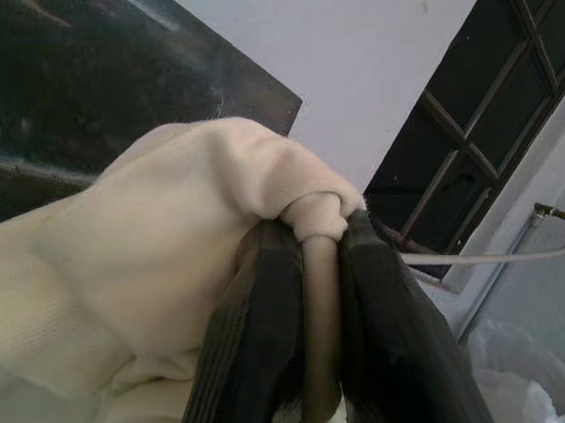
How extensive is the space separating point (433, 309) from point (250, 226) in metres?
0.042

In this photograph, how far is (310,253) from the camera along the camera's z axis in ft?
0.247

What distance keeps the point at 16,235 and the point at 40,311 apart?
0.018 metres

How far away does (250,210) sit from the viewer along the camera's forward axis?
0.084 meters

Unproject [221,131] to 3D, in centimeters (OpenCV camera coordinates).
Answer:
(-1.4, -1.8, 8.6)

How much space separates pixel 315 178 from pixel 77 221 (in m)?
0.050

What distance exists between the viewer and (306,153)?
0.284 feet

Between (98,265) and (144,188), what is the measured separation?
0.019 metres

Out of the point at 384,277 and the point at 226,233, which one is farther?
the point at 226,233

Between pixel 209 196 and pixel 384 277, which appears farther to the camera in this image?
pixel 209 196

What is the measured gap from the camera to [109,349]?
0.286 feet

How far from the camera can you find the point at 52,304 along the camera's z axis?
0.274 feet

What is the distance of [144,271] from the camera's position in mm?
84

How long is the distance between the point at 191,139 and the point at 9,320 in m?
0.055

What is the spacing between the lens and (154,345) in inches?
3.36

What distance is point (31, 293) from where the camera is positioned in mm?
83

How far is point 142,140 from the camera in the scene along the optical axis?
0.302 ft

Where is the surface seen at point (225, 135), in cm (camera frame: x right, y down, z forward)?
(-1.3, -1.7, 8.5)

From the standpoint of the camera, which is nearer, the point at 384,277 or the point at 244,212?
the point at 384,277

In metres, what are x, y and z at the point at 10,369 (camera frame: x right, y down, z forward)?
(-0.060, 0.035, 0.084)
